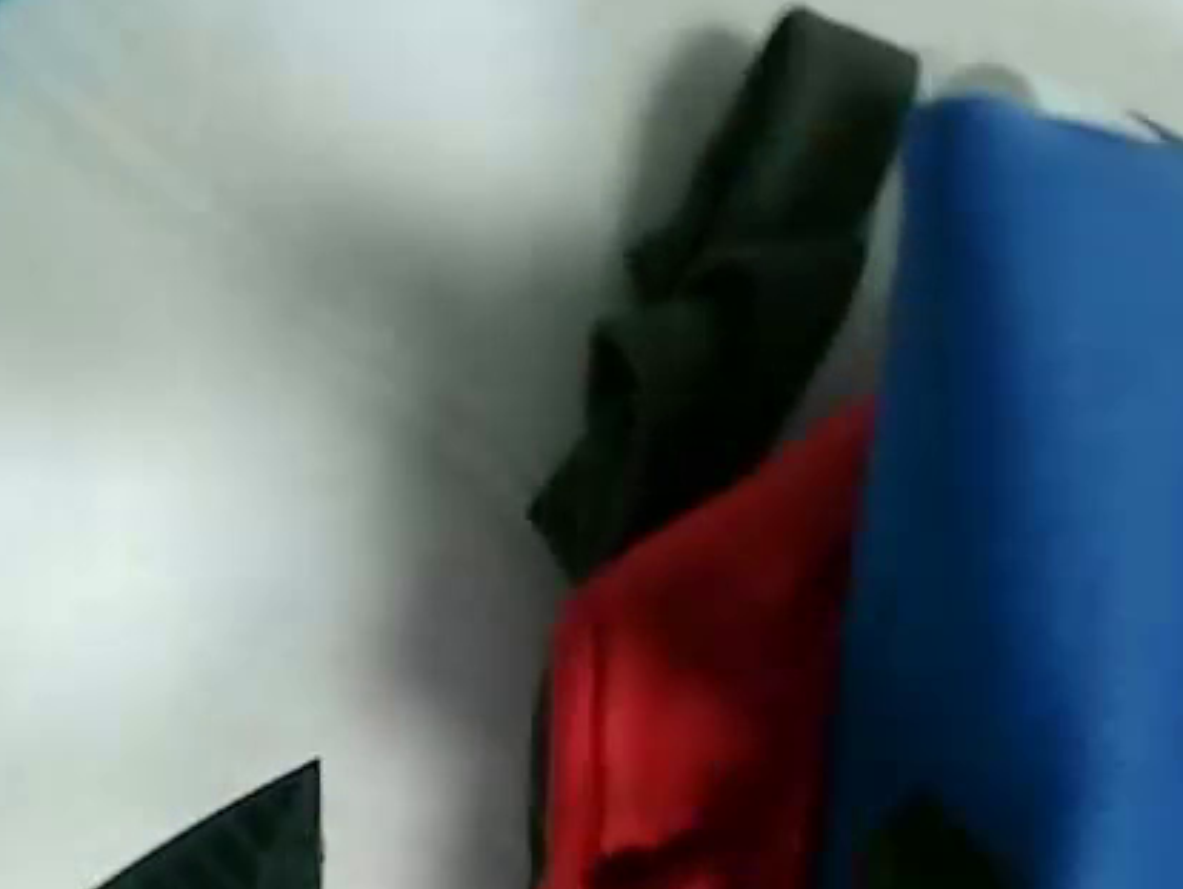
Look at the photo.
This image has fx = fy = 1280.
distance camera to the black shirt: 15.5 cm
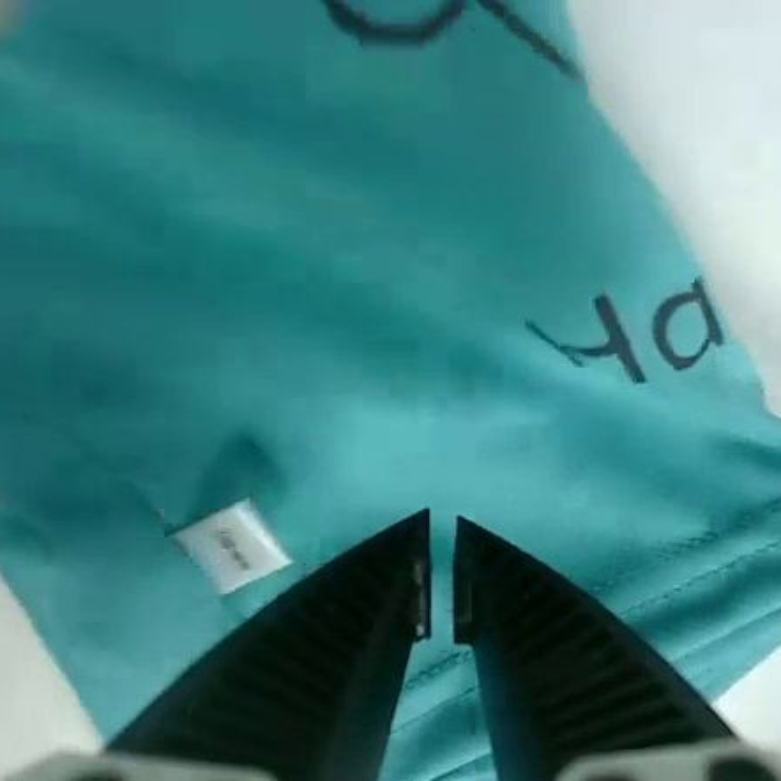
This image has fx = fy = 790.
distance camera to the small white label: 16.6 cm
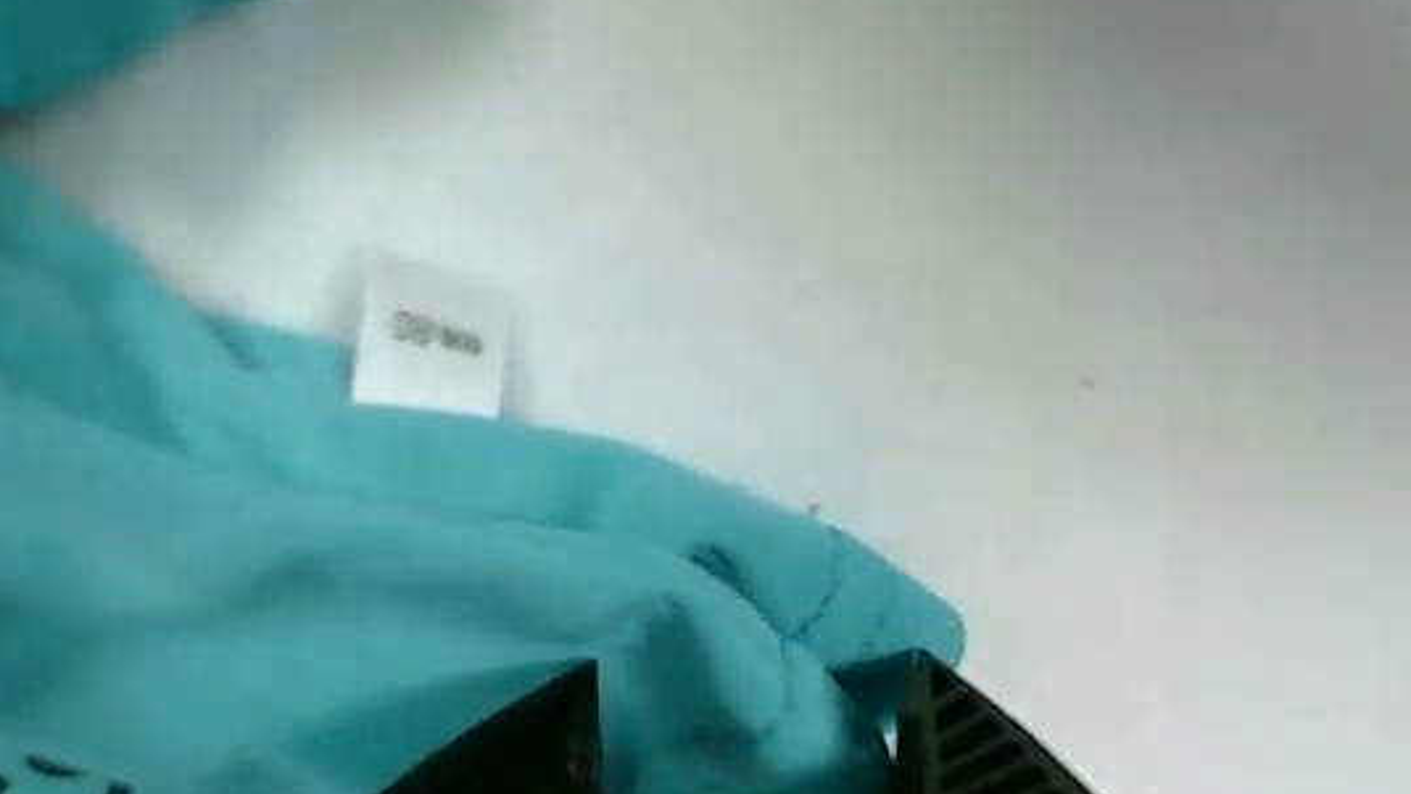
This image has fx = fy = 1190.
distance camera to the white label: 13.0 cm
